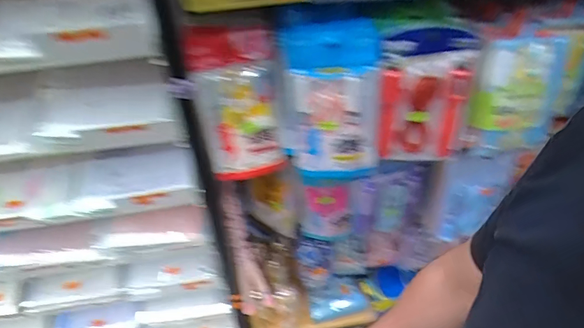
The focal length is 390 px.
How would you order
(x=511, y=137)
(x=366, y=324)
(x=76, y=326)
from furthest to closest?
(x=366, y=324)
(x=76, y=326)
(x=511, y=137)

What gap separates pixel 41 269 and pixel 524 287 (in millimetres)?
844

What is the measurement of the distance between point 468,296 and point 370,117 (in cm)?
34.4

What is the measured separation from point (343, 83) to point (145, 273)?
0.619m

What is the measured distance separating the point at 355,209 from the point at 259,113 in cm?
35.0

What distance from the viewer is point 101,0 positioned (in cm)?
59.3

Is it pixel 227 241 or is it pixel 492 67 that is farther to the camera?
pixel 227 241

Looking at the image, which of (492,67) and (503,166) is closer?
(492,67)

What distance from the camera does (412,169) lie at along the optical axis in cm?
87.3

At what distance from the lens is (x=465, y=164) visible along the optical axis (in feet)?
2.787

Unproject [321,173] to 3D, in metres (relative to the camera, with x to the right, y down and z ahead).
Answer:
(0.057, 0.018, 0.761)

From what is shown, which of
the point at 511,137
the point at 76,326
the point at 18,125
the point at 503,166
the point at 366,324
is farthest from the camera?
the point at 366,324

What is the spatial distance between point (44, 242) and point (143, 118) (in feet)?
1.266

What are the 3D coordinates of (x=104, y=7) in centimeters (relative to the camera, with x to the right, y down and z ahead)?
(-28.0, -23.3, 58.3)

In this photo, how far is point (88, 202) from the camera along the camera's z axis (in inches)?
27.35

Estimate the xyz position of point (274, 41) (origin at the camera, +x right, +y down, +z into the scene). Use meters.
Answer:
(-0.031, -0.216, 0.697)

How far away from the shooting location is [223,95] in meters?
0.686

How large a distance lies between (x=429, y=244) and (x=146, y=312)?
0.750 meters

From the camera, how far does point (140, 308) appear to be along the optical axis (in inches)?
38.53

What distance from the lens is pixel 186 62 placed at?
65.4 cm

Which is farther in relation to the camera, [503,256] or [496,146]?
[496,146]

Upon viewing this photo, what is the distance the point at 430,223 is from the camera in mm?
1018

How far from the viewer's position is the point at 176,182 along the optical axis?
71.3 centimetres
